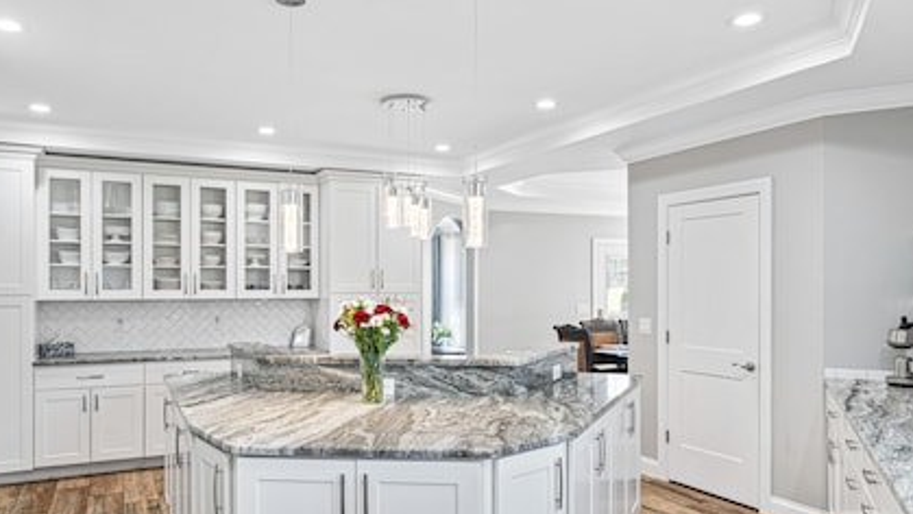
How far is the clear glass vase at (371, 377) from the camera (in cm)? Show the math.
Opposite edges: (370, 351), (373, 403)
Actual size ≈ 22.9 cm
Apparent size = √((373 − 370)² + (403 − 351)²) = 52 px
Focal length ≈ 720 px
Depth = focal length × actual size ÷ apparent size = 720 × 22.9 ÷ 52 = 317.1 cm
